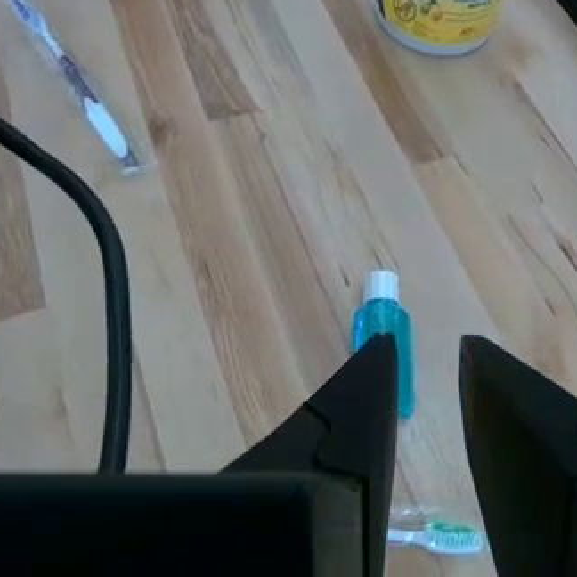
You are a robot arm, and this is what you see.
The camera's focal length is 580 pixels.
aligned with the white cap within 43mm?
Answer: No
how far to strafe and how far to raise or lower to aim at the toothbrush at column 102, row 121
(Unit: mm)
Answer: 208 to the left, then 3 up
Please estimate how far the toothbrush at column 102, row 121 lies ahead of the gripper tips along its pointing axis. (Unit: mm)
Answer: 330
